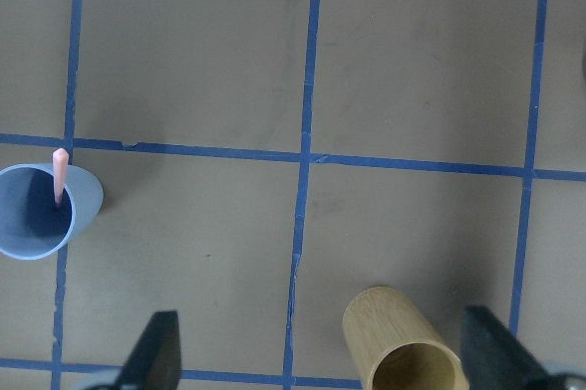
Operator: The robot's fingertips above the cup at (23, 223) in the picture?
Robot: No.
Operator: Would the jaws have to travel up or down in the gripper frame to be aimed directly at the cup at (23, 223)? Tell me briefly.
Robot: Go down.
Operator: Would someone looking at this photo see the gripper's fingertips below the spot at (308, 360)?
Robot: No.
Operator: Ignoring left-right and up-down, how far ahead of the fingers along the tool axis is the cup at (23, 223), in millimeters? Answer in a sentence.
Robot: Moving straight along its axis, the tool tip reaches the level of the cup at (23, 223) after 259 millimeters.
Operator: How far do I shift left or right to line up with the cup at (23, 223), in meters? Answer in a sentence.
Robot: For the fingers to line up with the cup at (23, 223), the hand should shift 0.250 meters to the left.
